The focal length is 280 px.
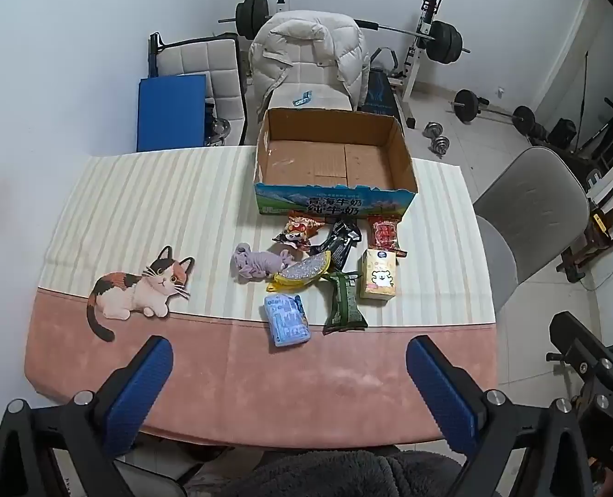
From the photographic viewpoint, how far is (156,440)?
873 mm

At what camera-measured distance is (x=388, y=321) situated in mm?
536

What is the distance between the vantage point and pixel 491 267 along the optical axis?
36.21 inches

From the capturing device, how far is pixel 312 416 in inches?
17.65

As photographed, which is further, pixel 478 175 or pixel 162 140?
pixel 478 175

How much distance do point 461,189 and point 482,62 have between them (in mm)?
1999

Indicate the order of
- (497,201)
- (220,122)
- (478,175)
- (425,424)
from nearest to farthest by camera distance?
(425,424) → (497,201) → (220,122) → (478,175)

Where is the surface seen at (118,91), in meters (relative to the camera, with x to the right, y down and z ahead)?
(-0.668, -0.573, 0.742)

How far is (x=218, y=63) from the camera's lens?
95.8 centimetres

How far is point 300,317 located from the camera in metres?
0.50

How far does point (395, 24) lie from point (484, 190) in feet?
4.46

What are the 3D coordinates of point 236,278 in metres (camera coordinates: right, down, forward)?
(-0.138, 0.060, 0.554)

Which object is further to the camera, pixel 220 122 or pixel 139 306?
pixel 220 122

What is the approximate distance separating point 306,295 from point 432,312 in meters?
0.27

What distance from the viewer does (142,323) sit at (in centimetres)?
49.3

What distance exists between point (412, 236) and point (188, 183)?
0.56m

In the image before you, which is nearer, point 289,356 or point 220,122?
point 289,356

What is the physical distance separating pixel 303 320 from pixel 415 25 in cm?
221.2

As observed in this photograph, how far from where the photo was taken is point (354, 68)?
3.940 feet

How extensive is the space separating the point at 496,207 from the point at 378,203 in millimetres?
711

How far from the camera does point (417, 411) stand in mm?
459

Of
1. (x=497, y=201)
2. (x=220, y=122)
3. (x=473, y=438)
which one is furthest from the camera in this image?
(x=220, y=122)

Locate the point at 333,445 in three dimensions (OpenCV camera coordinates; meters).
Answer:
(0.054, 0.358, 0.425)
